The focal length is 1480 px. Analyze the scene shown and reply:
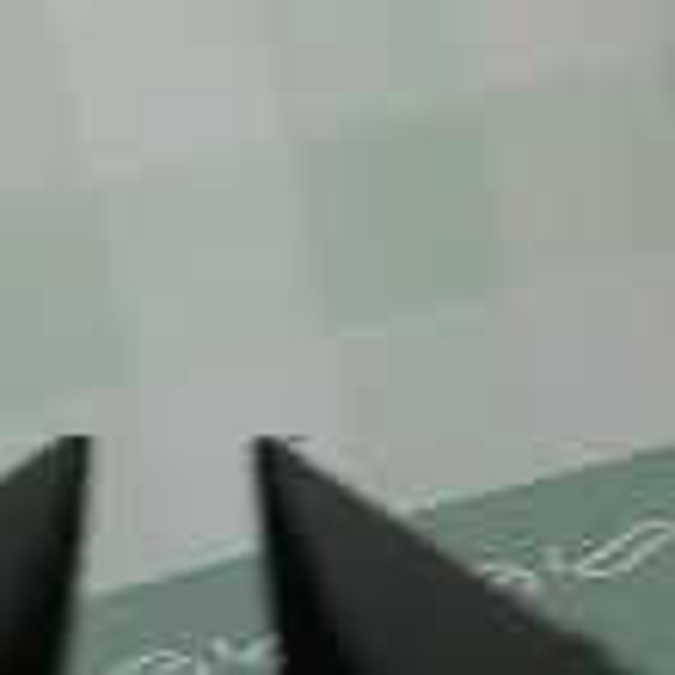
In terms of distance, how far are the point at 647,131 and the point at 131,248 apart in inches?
4.23

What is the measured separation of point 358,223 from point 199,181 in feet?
0.11

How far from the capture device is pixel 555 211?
0.30 m

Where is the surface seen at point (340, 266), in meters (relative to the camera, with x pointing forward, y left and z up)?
(0.296, -0.001, 0.014)

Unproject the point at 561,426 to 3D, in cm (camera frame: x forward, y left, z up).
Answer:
(30.8, -4.5, -1.8)

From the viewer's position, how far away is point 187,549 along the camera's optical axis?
0.968 feet

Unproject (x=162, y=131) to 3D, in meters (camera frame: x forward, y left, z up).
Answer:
(0.286, 0.034, 0.040)

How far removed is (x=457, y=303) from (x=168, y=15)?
8.2 centimetres

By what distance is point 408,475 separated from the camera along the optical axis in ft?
0.99

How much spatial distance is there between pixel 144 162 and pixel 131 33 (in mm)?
25

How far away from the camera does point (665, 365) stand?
0.31 metres

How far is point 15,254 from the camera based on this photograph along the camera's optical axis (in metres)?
0.28

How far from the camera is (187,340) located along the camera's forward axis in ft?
0.95

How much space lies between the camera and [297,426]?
0.975ft

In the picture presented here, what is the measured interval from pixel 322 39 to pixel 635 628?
0.14m

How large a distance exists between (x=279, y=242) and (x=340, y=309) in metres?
0.02

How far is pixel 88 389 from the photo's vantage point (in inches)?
11.35

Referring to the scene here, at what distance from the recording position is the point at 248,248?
0.958 ft
